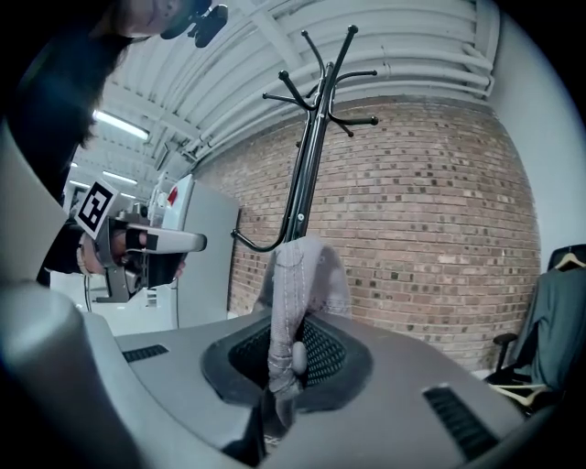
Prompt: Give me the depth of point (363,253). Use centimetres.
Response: around 78.6 cm

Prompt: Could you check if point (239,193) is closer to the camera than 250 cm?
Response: yes

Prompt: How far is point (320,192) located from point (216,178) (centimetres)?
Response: around 165.1 cm

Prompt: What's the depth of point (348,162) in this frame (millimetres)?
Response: around 911 mm

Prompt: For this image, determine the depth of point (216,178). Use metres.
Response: around 1.794 m

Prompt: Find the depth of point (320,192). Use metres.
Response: around 0.982 m

